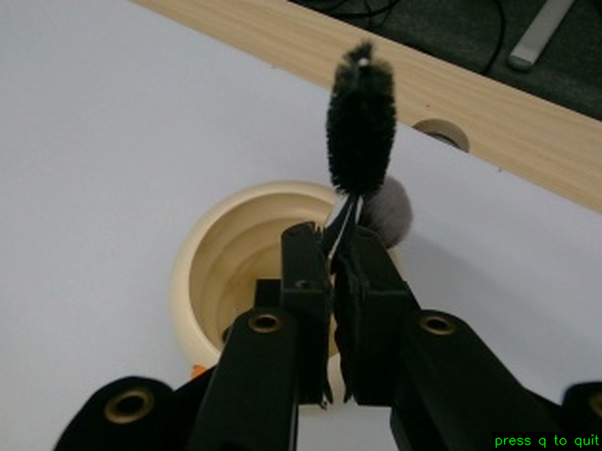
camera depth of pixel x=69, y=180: 319 millimeters.
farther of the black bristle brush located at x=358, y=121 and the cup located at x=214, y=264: The cup.
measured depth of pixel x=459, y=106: 351 millimeters.
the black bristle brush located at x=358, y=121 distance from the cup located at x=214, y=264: 126 millimeters.
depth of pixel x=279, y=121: 329 millimeters.
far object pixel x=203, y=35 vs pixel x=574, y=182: Pixel x=203, y=35.
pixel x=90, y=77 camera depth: 366 millimeters.
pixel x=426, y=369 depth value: 64 millimeters.
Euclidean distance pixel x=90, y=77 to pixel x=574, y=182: 408 millimeters.
